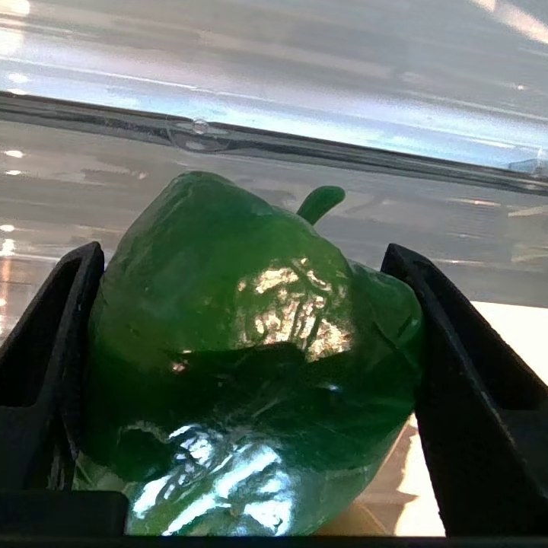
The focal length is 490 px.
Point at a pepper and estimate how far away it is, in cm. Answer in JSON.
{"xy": [210, 409], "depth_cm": 8.3}
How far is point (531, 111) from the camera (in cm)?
19.6
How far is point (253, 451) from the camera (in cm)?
8.6
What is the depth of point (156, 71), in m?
0.181
